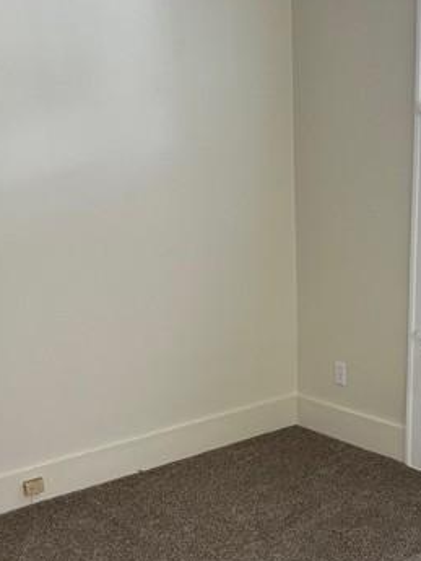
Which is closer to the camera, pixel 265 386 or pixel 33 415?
pixel 33 415

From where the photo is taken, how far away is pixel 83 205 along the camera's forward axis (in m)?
3.65

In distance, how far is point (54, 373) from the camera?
363 cm

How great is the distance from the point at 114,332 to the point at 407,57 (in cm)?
168

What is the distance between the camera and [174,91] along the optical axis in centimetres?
386

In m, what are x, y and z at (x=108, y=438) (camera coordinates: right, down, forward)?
(-0.46, 0.71, 3.82)

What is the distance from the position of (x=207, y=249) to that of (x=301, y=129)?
2.42ft

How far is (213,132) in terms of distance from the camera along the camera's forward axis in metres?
3.99

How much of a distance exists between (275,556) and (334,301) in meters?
1.45

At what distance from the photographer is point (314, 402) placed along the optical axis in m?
4.32

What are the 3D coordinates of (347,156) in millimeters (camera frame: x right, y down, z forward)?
(619, -549, 3962)

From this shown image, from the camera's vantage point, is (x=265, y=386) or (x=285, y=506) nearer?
(x=285, y=506)

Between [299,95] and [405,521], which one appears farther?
[299,95]

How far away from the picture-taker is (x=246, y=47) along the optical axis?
13.3ft

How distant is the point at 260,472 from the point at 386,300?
0.97 meters

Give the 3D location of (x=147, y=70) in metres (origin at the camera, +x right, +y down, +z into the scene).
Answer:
(-0.26, -0.87, 3.77)

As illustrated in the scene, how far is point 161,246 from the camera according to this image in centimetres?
389

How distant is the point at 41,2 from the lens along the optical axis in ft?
11.4

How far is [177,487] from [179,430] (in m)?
0.36

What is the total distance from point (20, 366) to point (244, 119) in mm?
1533

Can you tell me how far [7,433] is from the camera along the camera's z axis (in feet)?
11.6
